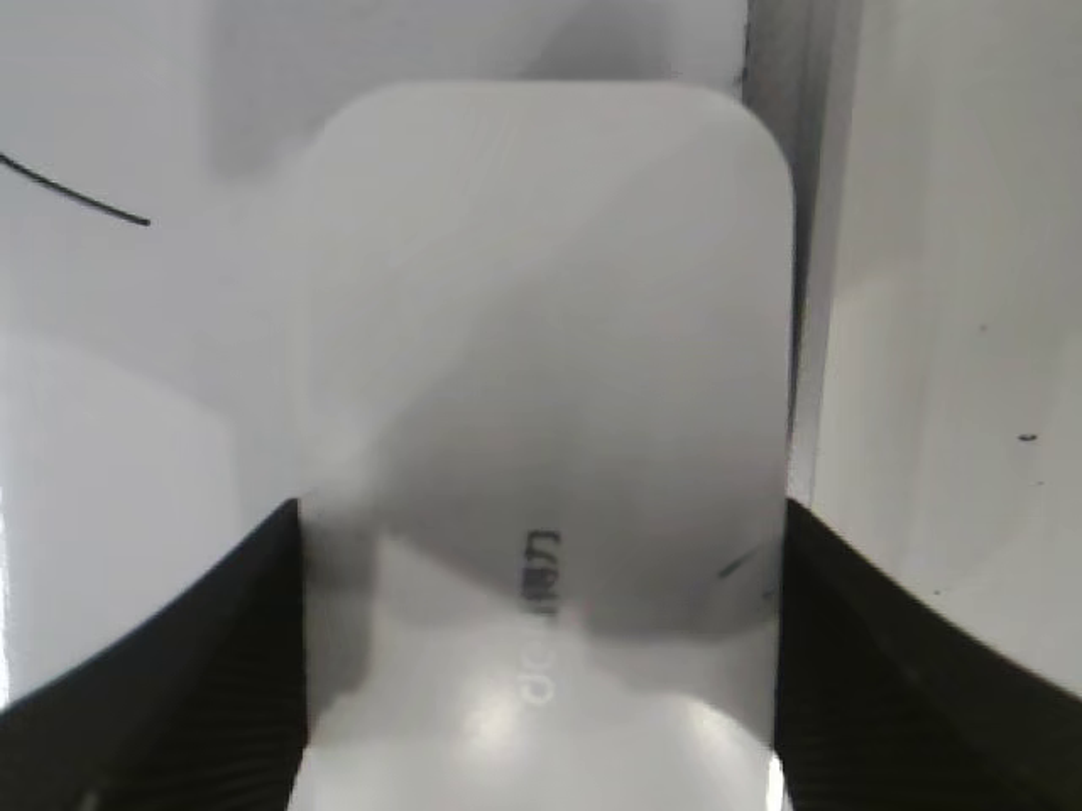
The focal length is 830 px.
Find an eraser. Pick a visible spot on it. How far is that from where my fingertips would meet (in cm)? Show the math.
Where the fingertips would meet: at (537, 548), depth ≈ 12.1 cm
Eraser: at (543, 337), depth ≈ 10.2 cm
Ahead = object depth - fingertip depth = 10.2 - 12.1 = -1.9 cm
Right of the fingertips ≈ 0.1 cm
Down from the fingertips ≈ -3.0 cm
Distance = √(ahead² + right² + down²) = √((-1.9)² + 0.1² + (-3.0)²) = 3.6 cm
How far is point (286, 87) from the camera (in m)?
0.147
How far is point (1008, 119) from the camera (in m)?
0.152
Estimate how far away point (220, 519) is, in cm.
16.3
